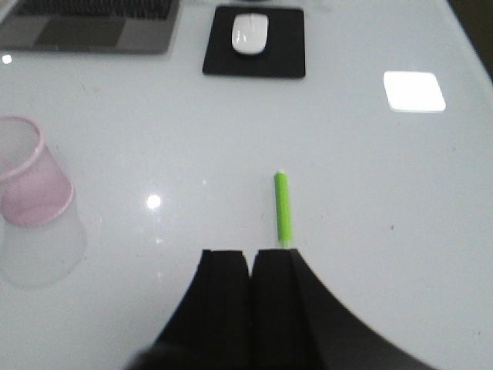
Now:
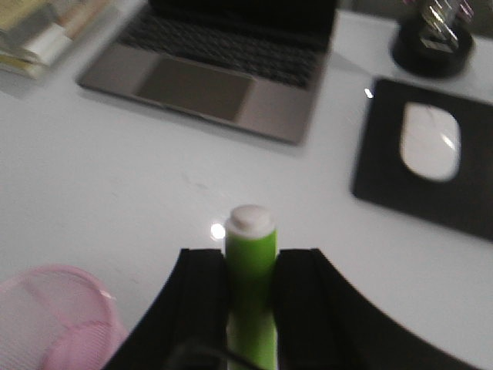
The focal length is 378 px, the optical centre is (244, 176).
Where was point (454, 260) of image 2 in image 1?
[268, 95]
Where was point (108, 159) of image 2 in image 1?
[26, 89]
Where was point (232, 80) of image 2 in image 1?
[108, 22]
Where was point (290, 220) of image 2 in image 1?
[164, 97]
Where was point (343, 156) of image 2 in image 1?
[197, 55]
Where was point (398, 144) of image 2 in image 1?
[232, 40]
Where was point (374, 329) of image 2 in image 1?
on the gripper
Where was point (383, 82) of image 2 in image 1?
[221, 7]
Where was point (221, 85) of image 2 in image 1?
[101, 27]
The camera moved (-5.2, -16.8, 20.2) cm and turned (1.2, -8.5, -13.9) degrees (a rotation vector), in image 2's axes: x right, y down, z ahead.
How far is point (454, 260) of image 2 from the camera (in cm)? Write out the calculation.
Same point in image 1: (268, 95)
Lens distortion: small
Corrected for the turn = (268, 95) rotated by (-1.2, 8.5, 13.9) degrees = (343, 116)
Shift in y = 116 - 260 = -144 px
Pixels from centre = 116 - 176 = -60 px
Depth = (focal length × move down - pixels from centre × move ahead) / shift = (378 × (-16.8) - (-60) × 20.2) / (-144) = (-6350.4 - (-1212)) / (-144) = -5138.4 / (-144) = 35.7 cm
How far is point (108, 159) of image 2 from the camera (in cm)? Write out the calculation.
Same point in image 1: (26, 89)
Lens distortion: small
Corrected for the turn = (26, 89) rotated by (-1.2, 8.5, 13.9) degrees = (119, 63)
Shift in y = 63 - 159 = -96 px
Pixels from centre = 63 - 176 = -113 px
Depth = (focal length × move down - pixels from centre × move ahead) / shift = (378 × (-16.8) - (-113) × 20.2) / (-96) = (-6350.4 - (-2282.6)) / (-96) = -4067.8 / (-96) = 42.4 cm
